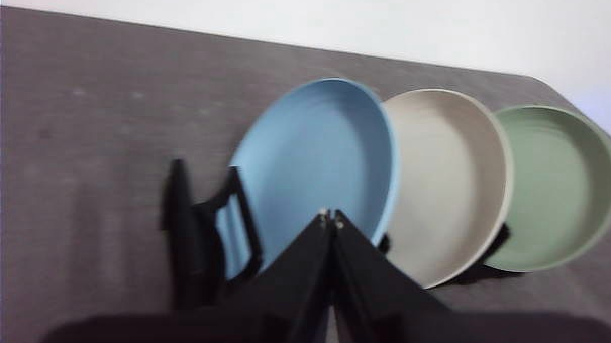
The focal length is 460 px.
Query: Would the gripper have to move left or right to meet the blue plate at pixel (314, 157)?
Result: Left.
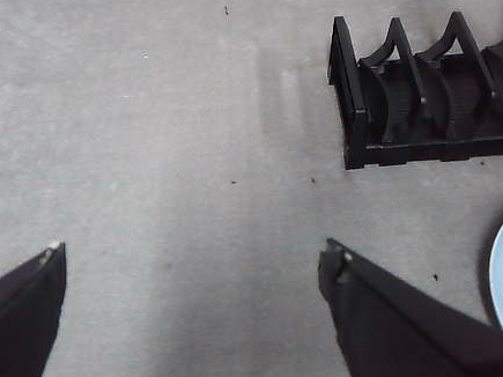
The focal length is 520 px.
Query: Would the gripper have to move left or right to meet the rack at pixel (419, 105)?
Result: Right.
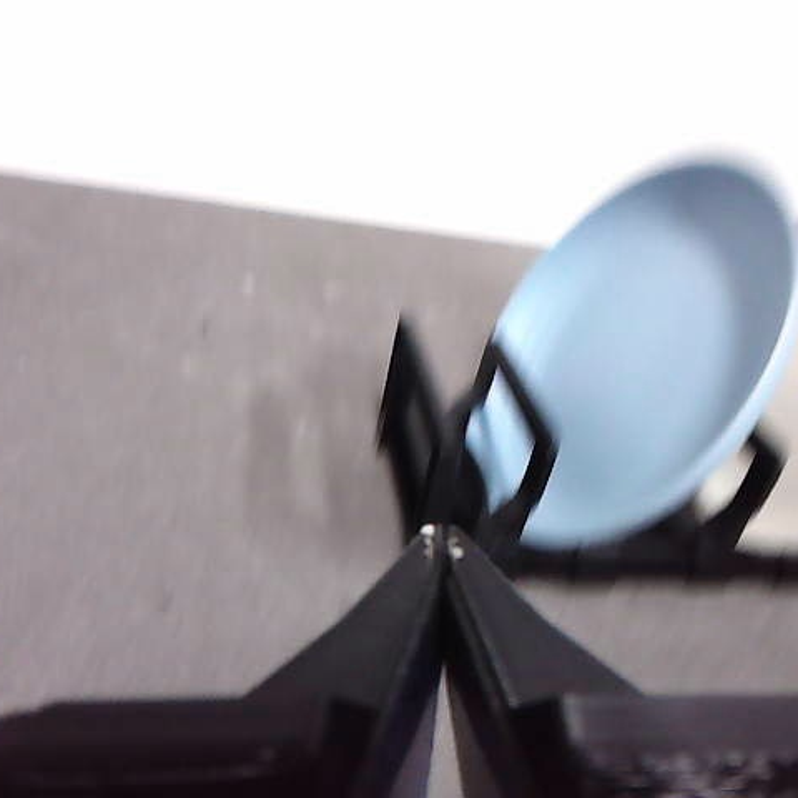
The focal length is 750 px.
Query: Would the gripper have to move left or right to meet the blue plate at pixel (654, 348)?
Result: Right.
